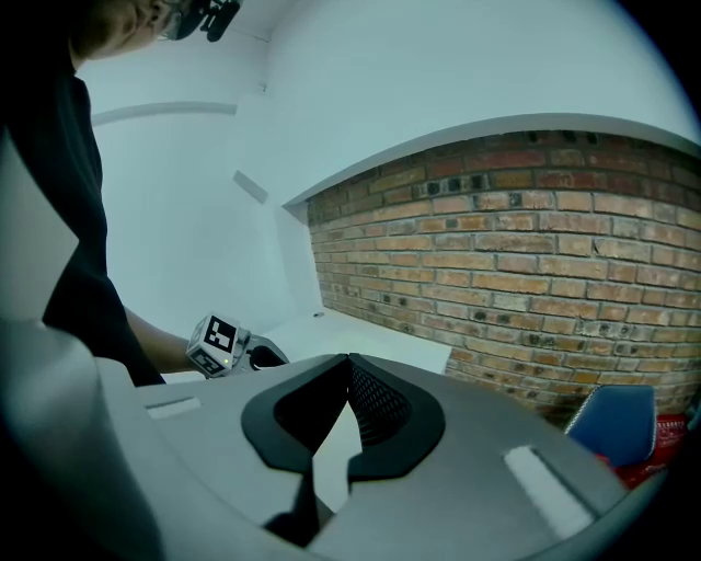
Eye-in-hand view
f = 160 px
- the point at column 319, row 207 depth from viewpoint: 86.1 centimeters
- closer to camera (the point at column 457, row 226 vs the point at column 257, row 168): The point at column 457, row 226
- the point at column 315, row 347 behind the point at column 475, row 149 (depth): 33.5 centimeters
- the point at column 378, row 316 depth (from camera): 77.0 centimeters
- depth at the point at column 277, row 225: 85.4 centimeters
